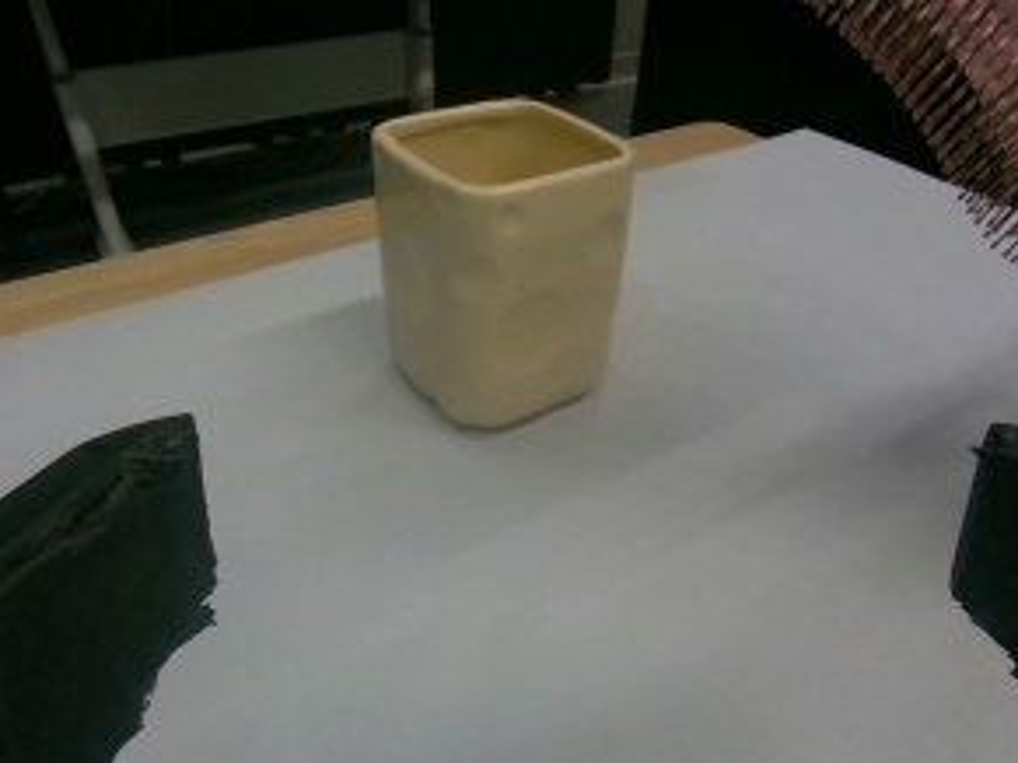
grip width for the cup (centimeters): 9.8
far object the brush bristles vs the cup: cup
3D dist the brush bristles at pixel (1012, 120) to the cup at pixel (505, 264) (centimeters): 15.2
